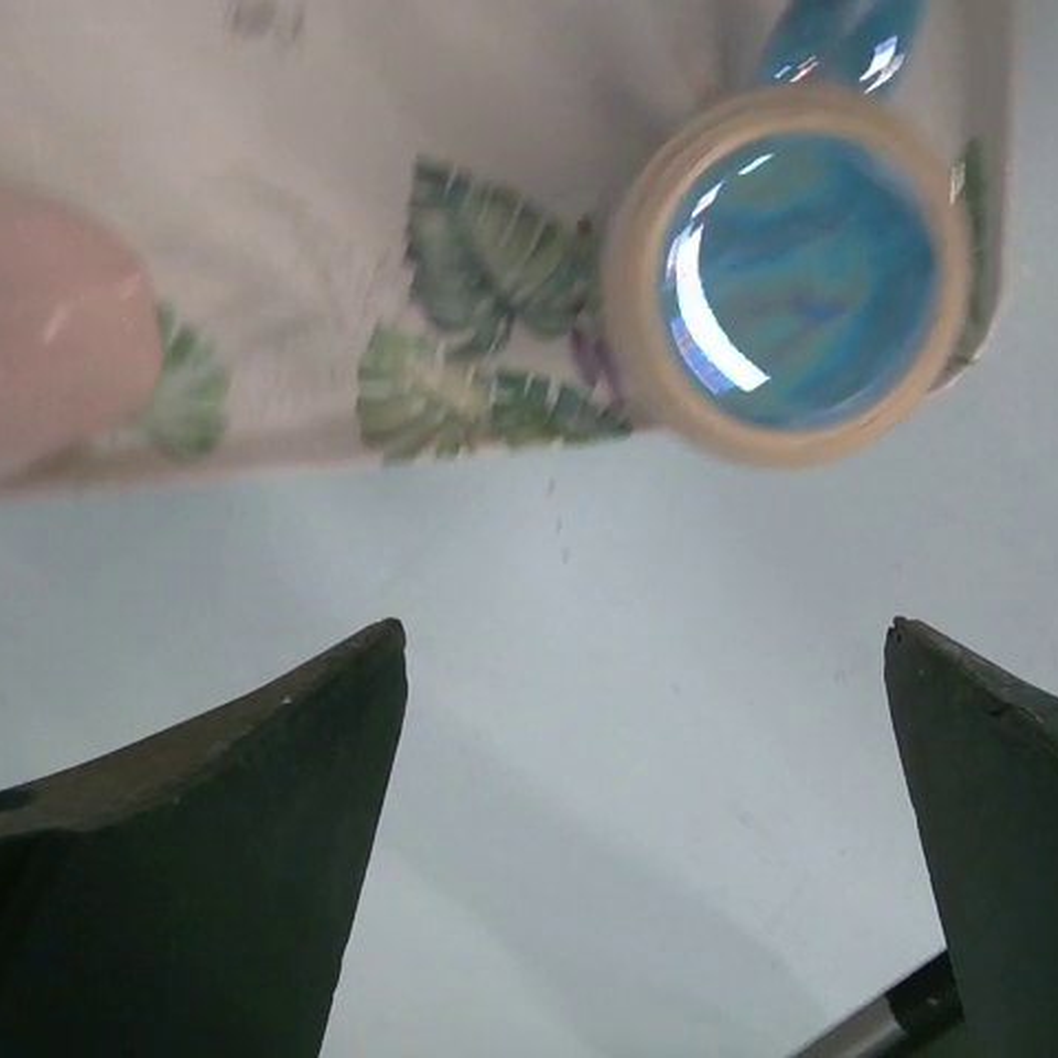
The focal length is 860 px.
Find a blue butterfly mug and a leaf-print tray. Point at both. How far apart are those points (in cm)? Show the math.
Blue butterfly mug: pixel (787, 252), depth ≈ 19.0 cm
Leaf-print tray: pixel (362, 192), depth ≈ 27.6 cm
Difference across the image ≈ 13.3 cm
Depth difference = 27.6 - 19.0 = 8.6 cm
Distance = √(difference across the image² + depth difference²) = √(13.3² + 8.6²) = 15.8 cm
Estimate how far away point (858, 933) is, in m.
0.398
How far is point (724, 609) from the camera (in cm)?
34.1
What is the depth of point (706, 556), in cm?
33.3
